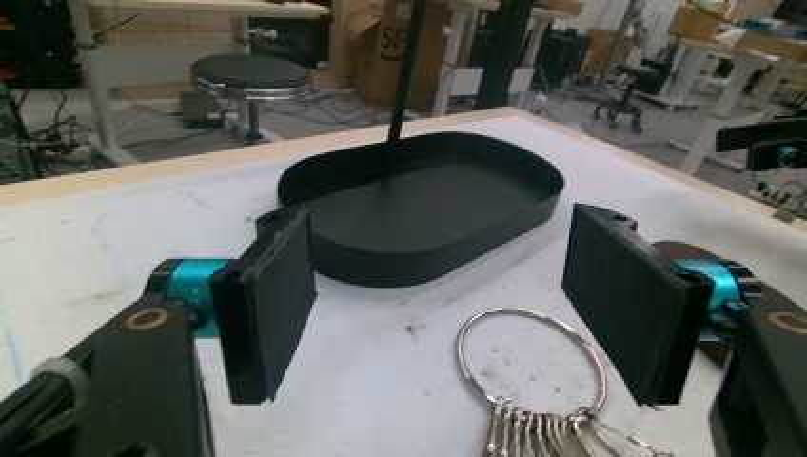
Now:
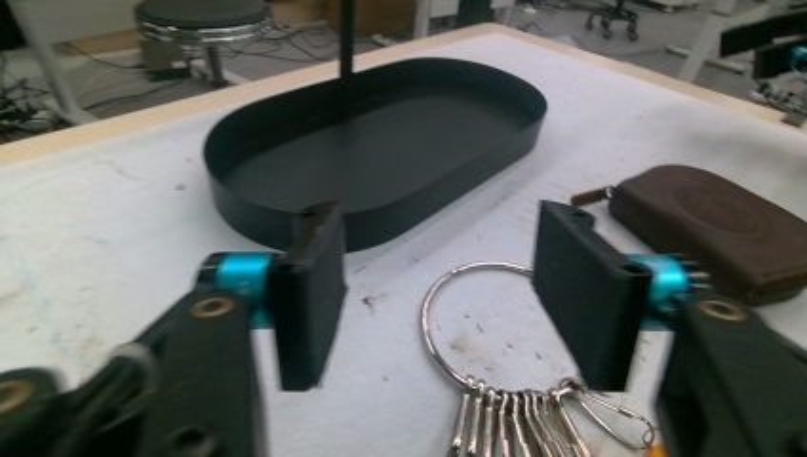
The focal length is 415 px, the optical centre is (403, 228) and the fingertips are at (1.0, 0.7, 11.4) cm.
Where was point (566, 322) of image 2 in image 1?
[612, 338]
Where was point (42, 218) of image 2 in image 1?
[136, 233]
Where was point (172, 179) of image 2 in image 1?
[241, 212]
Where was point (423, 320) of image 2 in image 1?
[458, 349]
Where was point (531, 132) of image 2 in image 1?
[550, 203]
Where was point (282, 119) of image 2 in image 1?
[336, 171]
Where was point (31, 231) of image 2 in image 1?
[128, 242]
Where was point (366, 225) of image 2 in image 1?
[406, 266]
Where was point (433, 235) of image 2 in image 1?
[464, 281]
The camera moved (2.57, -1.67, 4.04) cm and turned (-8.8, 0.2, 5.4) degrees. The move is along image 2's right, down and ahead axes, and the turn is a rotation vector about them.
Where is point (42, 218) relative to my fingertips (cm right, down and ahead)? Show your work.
Match in image 1: (136, 233)
Lens distortion: small
Without the rotation = (136, 233) rotated by (8.8, -0.2, -5.4) degrees = (131, 194)
Parallax in x = 131 - 42 = 89 px
Pixels from centre = 131 - 403 = -272 px
Depth = (focal length * move right - pixels from centre * move ahead) / parallax = (415 * 2.57 - (-272) * 4.04) / 89 = (1066.55 - (-1098.88)) / 89 = 2165.43 / 89 = 24.3 cm
Right of the camera ~ -21.4 cm
Down from the camera ~ -0.6 cm
From the fingertips = (right, down, depth) - fingertips = (-21.4, -0.6, 24.3) - (1.0, 0.7, 11.4) = (-22.4, -1.3, 12.9) cm
Would the fingertips close on that exact spot? no
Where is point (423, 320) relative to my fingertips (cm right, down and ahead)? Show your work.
Match in image 1: (458, 349)
Lens distortion: small
Without the rotation = (458, 349) rotated by (8.8, -0.2, -5.4) degrees = (463, 277)
Parallax in y = 277 - 320 = -43 px
Pixels from centre = 277 - 228 = 49 px
Depth = (focal length * move down - pixels from centre * move ahead) / parallax = (415 * (-1.67) - 49 * 4.04) / (-43) = (-693.05 - 197.96) / (-43) = -891.01 / (-43) = 20.7 cm
Right of the camera = (x - centre x) * depth / focal length = (423 - 403) * 20.7 / 415 = 1.0 cm
Down from the camera = (y - centre y) * depth / focal length = (320 - 228) * 20.7 / 415 = 4.6 cm
From the fingertips = (right, down, depth) - fingertips = (1.0, 4.6, 20.7) - (1.0, 0.7, 11.4) = (0.0, 3.9, 9.3) cm
Would the fingertips close on that exact spot? no
